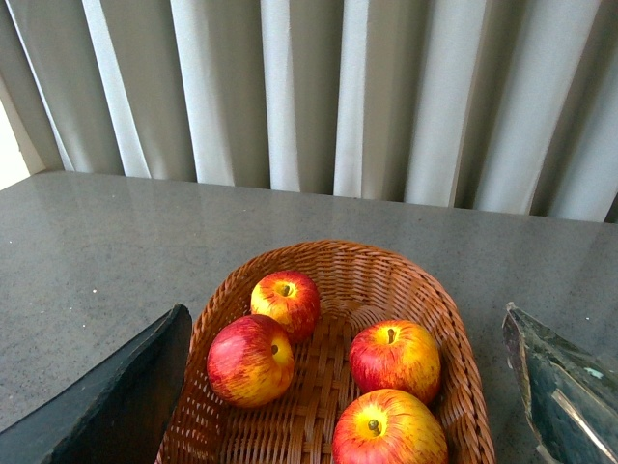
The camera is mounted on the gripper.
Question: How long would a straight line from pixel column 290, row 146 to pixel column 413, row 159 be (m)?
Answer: 0.215 m

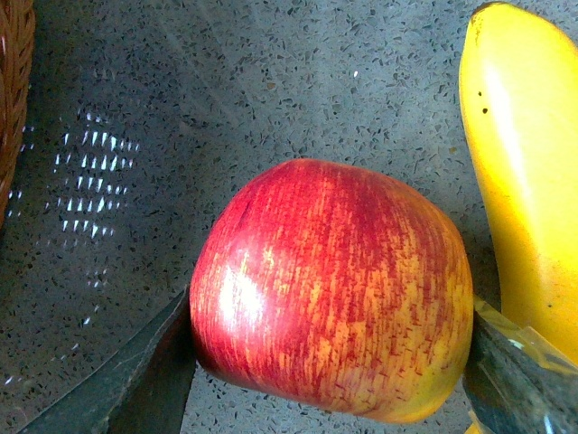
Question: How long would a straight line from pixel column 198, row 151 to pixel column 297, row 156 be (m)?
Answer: 0.042 m

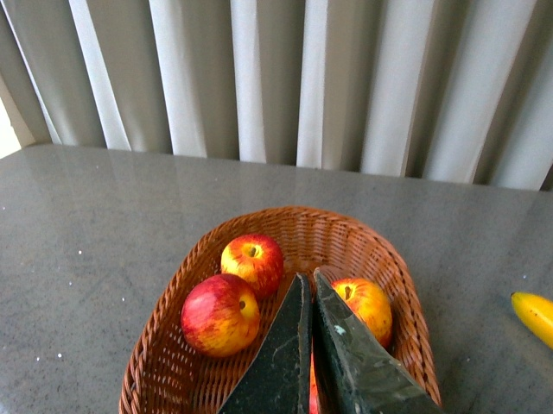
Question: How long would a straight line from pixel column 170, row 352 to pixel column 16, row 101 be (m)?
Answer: 0.757 m

